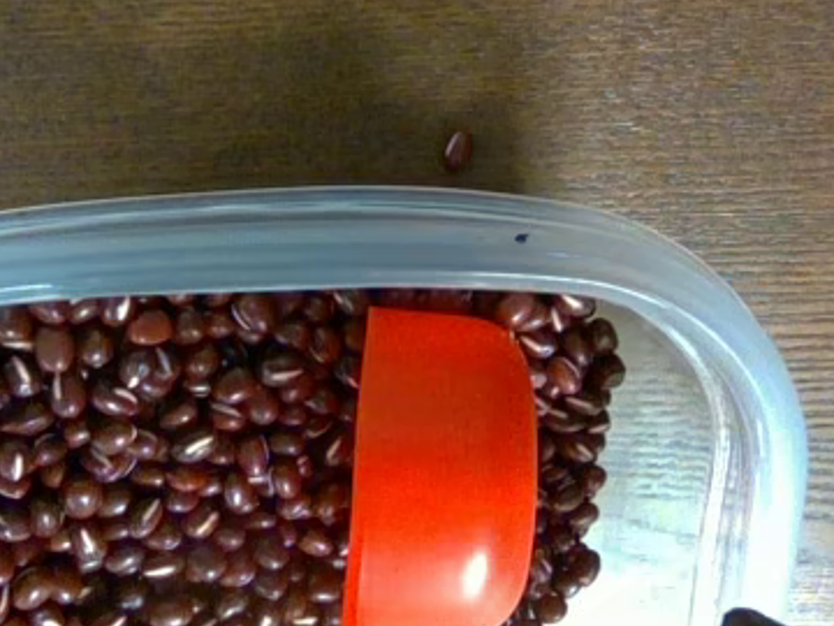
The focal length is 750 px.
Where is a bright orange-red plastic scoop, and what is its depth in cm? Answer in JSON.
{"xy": [445, 404], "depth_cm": 11.5}
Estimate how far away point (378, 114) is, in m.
0.159
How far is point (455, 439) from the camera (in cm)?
11.3
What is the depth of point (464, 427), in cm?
11.4
